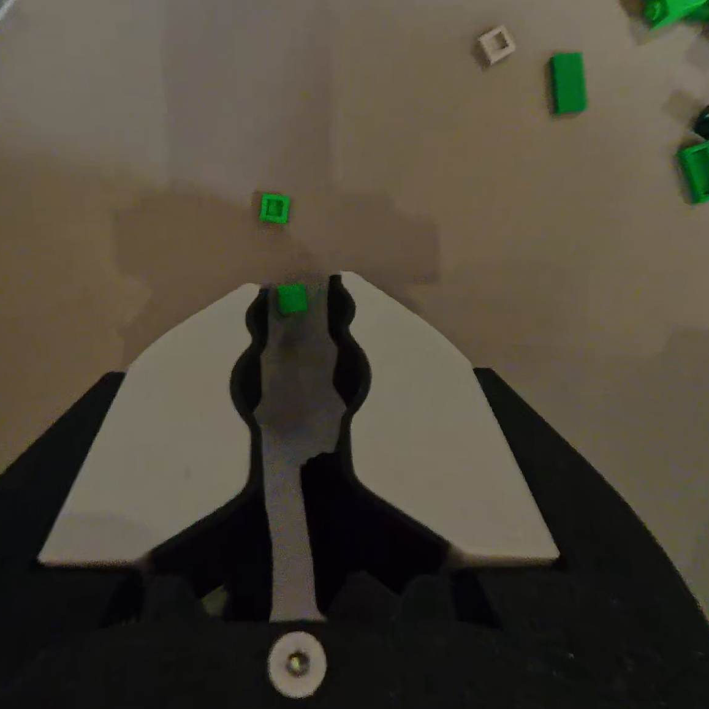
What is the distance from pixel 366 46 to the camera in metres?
0.140

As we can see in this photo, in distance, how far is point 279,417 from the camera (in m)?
0.152

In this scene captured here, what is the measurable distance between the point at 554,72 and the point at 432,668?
151 millimetres

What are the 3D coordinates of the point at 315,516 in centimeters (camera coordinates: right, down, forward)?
(-1.4, 4.9, 15.5)

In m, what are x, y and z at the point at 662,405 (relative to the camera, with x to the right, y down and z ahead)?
(0.089, 0.014, 0.158)

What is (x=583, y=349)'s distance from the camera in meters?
0.155

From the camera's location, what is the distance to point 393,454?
0.080 m

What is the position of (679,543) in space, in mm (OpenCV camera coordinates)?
(95, 56, 163)

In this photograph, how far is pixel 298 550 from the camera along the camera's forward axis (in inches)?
6.17

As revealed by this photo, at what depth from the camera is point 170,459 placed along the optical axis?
7.5 cm

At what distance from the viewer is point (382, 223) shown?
0.147 meters

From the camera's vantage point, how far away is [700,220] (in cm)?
15.2

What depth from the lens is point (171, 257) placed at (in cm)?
14.4
